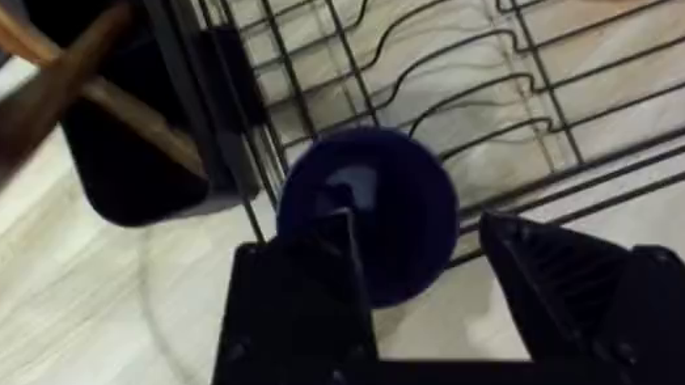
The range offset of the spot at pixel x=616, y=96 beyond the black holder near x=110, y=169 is 11.6 centimeters.
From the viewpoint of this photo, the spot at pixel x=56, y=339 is 31.2 centimeters away.
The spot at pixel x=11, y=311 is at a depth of 31.3 centimeters.
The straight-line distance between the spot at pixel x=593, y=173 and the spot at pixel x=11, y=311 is 40.4 centimeters.
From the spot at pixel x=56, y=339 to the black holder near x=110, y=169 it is 17.4 centimeters.
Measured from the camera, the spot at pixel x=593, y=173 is 32.6 centimeters away.
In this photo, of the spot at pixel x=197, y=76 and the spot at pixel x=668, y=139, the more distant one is the spot at pixel x=668, y=139.
